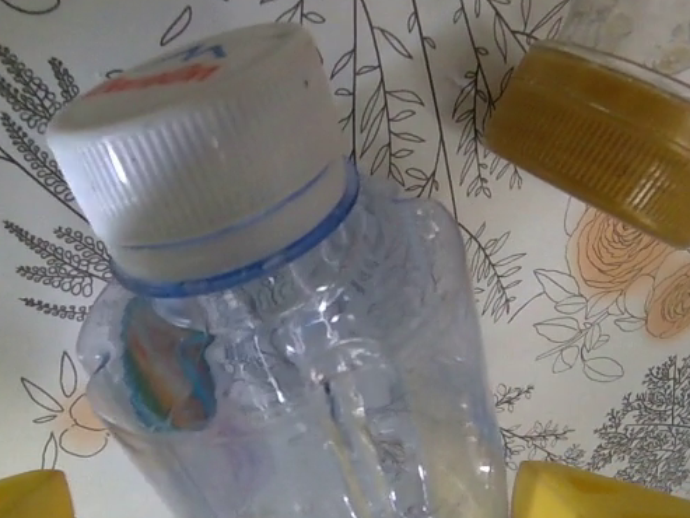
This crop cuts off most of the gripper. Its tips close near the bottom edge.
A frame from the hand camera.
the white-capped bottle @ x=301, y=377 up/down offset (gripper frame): Up by 0.7 inches.
